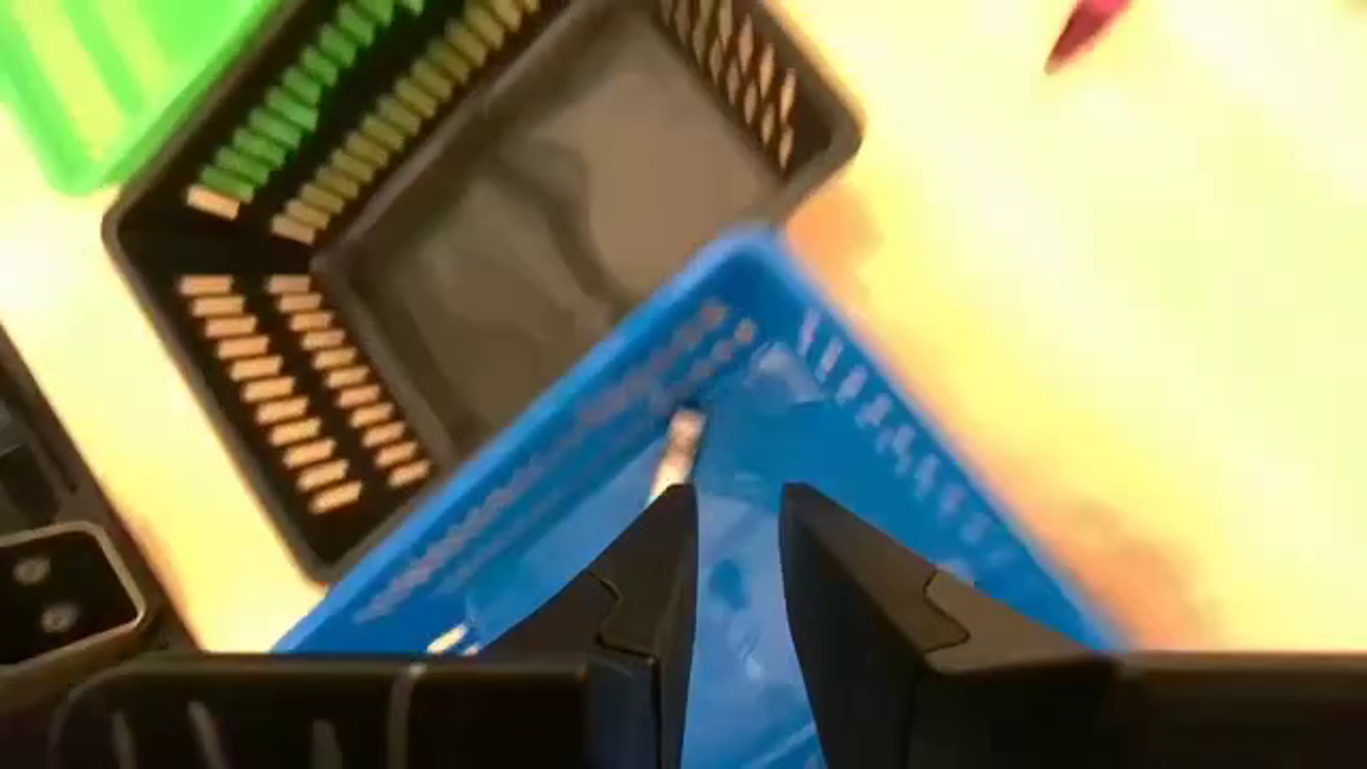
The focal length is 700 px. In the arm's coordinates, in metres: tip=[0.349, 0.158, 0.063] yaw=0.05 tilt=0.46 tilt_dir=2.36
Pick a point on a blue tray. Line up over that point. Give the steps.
Blue tray: at (733, 344)
Spot straight below the gripper: (809, 456)
Offset right in the picture ≈ -0.016 m
Offset up in the picture ≈ 0.028 m
Picture right, in the arm's axes = (cos(yaw), sin(yaw)) = (cos(0.05), sin(0.05)) = (0.999, 0.050)
Picture up, in the arm's axes = (-sin(yaw), cos(yaw)) = (-0.050, 0.999)
Move = offset right × picture right + offset up × picture up = -0.016 × (0.999, 0.050) + 0.028 × (-0.050, 0.999) = (-0.017, 0.027) m
New position = tip + move = (0.349, 0.158) + (-0.017, 0.027) = (0.332, 0.185) m
Length of the move = √((-0.017)² + 0.027²) = 0.032 m
Lined up to begin with (within 0.02 m)? 0.032 ≥ 0.02, so no
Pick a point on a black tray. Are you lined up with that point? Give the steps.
Black tray: at (387, 92)
Spot straight below the gripper: (809, 456)
Offset right in the picture ≈ -0.108 m
Offset up in the picture ≈ 0.096 m
Picture right, in the arm's axes = (cos(yaw), sin(yaw)) = (cos(0.05), sin(0.05)) = (0.999, 0.050)
Picture up, in the arm's axes = (-sin(yaw), cos(yaw)) = (-0.050, 0.999)
Move = offset right × picture right + offset up × picture up = -0.108 × (0.999, 0.050) + 0.096 × (-0.050, 0.999) = (-0.113, 0.091) m
New position = tip + move = (0.349, 0.158) + (-0.113, 0.091) = (0.236, 0.249) m
Length of the move = √((-0.113)² + 0.091²) = 0.145 m
Lined up (within 0.02 m)? 0.145 ≥ 0.02, so no
